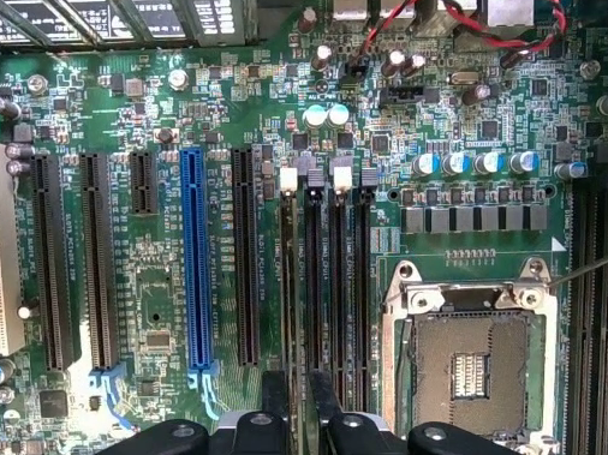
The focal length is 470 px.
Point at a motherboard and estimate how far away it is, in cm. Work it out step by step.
Pixel: (184, 223)
Edges: (275, 36), (295, 430)
Apparent size = sqrt((295 - 275)^2 + (430 - 36)^2) = 395 px
Real size ≈ 16.8 cm
Depth = focal length * real size / apparent size = 470 * 16.8 / 395 = 20.0 cm
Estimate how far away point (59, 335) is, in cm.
19.7
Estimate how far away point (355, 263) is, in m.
0.201
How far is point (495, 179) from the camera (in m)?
0.200
